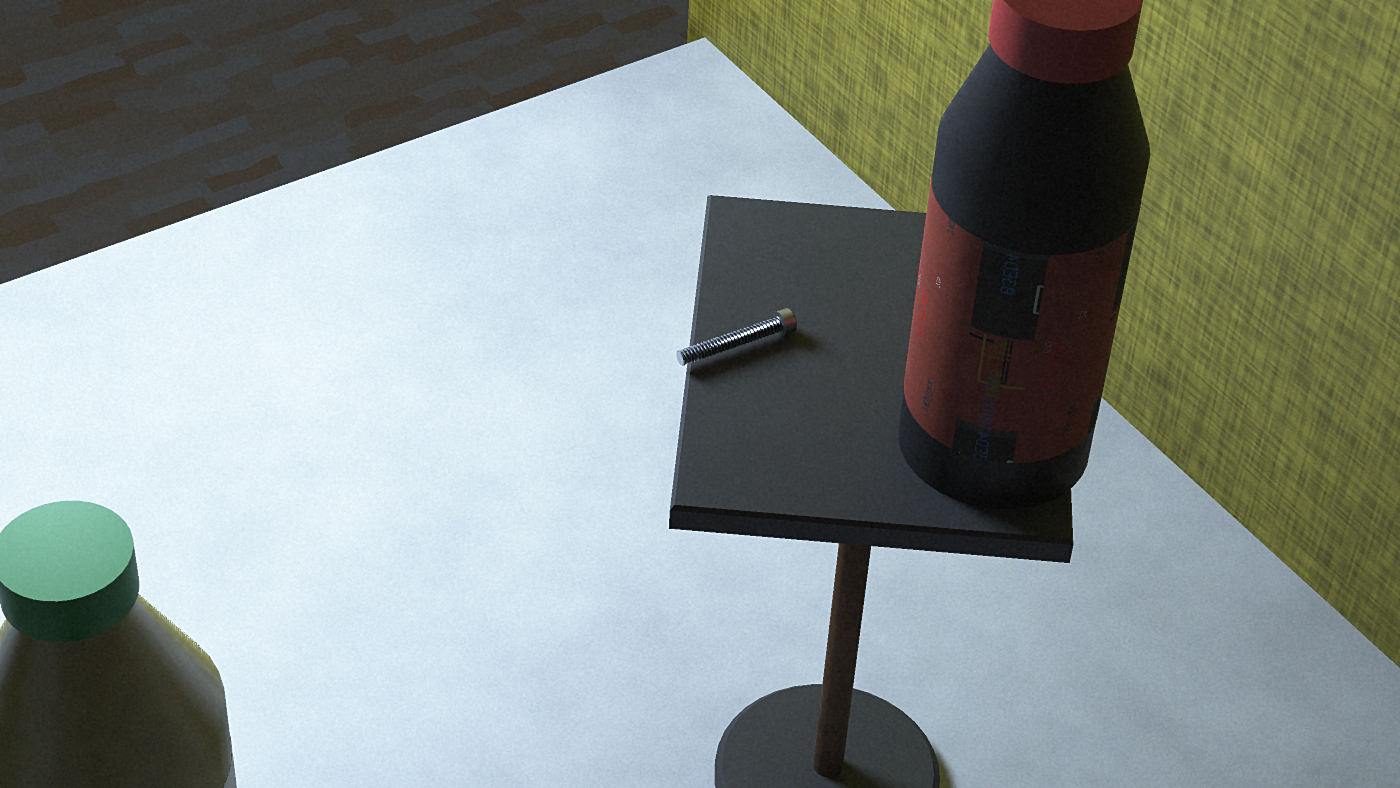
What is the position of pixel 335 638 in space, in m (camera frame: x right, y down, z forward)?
(-0.109, 0.073, 0.780)

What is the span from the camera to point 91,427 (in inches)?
33.12

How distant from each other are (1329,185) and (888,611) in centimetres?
18.5

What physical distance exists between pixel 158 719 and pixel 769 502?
0.146 metres

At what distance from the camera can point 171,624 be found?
1.948 ft

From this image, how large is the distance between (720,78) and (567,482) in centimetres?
22.7

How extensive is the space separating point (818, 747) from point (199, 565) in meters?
0.204

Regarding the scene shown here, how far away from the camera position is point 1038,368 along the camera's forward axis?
56.8 cm

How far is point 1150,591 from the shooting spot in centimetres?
80.9

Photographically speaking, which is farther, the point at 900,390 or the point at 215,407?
the point at 215,407

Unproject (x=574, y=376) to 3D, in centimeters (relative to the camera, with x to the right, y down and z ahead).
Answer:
(-4.2, -0.6, 86.9)

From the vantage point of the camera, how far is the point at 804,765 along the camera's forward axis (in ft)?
2.434

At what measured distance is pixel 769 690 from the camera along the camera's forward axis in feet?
2.533

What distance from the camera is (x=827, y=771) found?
29.02 inches

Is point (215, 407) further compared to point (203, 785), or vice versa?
point (215, 407)

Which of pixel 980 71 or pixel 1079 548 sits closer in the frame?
pixel 980 71

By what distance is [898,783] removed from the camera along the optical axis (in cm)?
73.8
